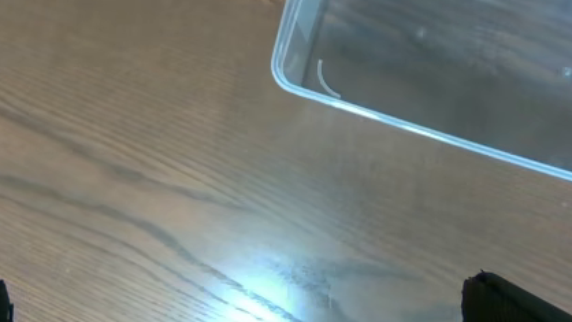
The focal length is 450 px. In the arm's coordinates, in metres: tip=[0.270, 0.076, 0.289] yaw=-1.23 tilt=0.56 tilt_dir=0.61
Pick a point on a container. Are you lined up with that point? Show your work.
Container: at (494, 43)
Where the gripper would land: (307, 207)
Offset right in the picture ≈ 0.159 m
Offset up in the picture ≈ 0.141 m
Picture right, in the arm's axes = (cos(yaw), sin(yaw)) = (cos(-1.23), sin(-1.23)) = (0.334, -0.942)
Picture up, in the arm's axes = (-sin(yaw), cos(yaw)) = (0.942, 0.334)
Move = offset right × picture right + offset up × picture up = 0.159 × (0.334, -0.942) + 0.141 × (0.942, 0.334) = (0.186, -0.103) m
New position = tip + move = (0.270, 0.076) + (0.186, -0.103) = (0.456, -0.027) m
Distance to move = √(0.186² + (-0.103)²) = 0.213 m
Lined up (within 0.02 m)? 0.213 ≥ 0.02, so no
